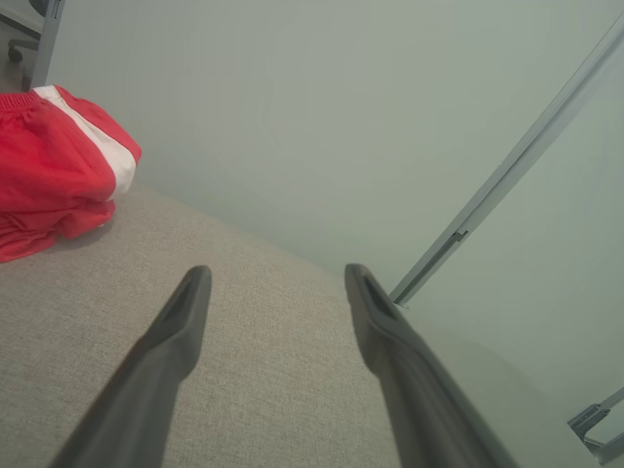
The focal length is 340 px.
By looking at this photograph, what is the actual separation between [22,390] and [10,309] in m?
0.06

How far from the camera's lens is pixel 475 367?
54.0cm

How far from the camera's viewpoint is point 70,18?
596 millimetres

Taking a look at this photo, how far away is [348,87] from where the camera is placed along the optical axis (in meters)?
0.71

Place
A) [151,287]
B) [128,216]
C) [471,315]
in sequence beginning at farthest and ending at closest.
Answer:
[471,315], [128,216], [151,287]

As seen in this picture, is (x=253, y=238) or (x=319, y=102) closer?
(x=253, y=238)

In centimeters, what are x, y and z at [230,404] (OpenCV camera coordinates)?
(-6.0, 12.7, 23.9)

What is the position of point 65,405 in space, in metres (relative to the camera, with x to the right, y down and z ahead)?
(-0.145, 0.102, 0.179)

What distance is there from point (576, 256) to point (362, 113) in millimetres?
709

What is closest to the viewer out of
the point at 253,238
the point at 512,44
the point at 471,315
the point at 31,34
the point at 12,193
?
the point at 12,193

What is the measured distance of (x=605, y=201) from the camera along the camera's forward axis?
87.0 centimetres

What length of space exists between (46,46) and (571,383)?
1740mm

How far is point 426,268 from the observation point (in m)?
0.93

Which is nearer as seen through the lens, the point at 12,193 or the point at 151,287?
the point at 12,193

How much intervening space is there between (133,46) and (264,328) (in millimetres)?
621

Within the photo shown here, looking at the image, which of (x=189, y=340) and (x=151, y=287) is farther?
(x=151, y=287)

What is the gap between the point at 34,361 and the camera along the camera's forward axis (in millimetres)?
187

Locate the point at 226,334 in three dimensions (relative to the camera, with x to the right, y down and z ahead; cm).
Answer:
(-7.6, 9.0, 29.2)

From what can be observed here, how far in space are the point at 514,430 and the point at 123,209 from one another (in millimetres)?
569

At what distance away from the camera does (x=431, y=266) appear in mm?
930

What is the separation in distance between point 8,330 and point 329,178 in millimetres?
664

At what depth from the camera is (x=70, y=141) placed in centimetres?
25.1

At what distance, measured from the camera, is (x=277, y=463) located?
0.734 ft
